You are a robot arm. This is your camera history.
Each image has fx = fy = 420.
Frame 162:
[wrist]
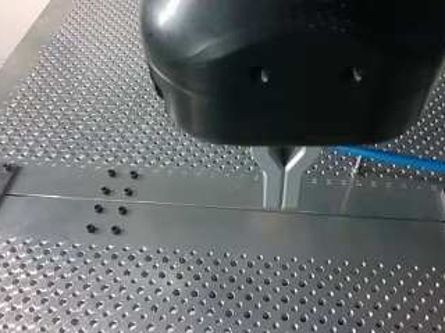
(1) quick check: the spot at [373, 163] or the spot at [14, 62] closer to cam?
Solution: The spot at [373, 163].
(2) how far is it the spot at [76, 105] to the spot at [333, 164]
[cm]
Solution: About 40.9 centimetres.
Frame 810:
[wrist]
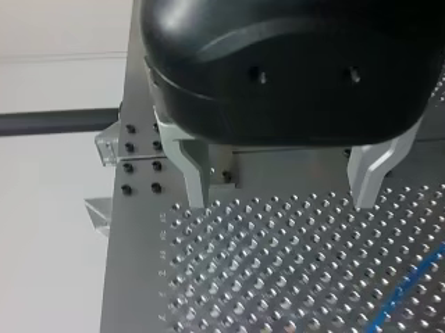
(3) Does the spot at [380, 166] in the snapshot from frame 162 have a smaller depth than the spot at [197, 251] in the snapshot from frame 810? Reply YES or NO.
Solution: NO.
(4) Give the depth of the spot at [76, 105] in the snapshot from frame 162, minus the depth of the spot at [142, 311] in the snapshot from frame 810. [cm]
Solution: 33.8 centimetres.
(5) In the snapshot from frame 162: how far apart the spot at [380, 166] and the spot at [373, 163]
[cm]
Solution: About 1.2 centimetres.
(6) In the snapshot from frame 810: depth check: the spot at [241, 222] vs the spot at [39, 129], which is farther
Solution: The spot at [39, 129].
